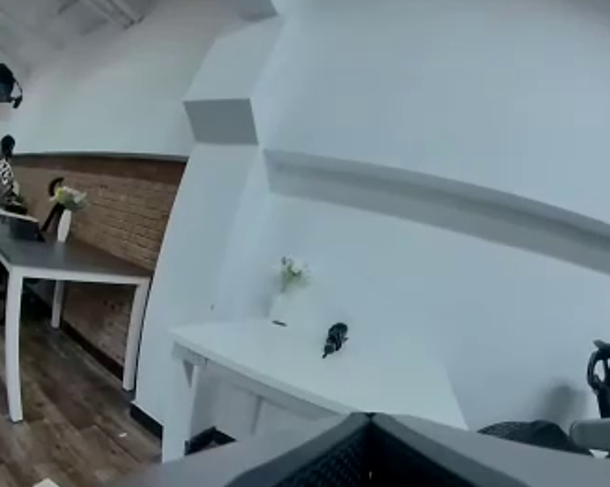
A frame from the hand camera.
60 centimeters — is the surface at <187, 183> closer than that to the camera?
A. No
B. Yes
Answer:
A
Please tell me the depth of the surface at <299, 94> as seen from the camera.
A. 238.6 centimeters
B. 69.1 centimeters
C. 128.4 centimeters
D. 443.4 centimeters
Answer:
C
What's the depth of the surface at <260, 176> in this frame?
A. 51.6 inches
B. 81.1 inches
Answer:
A
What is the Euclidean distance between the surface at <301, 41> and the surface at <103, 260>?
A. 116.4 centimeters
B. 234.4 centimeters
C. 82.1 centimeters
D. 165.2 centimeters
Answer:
D
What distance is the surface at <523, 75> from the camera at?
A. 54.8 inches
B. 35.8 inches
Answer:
B
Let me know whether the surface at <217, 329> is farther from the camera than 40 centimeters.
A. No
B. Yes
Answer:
B
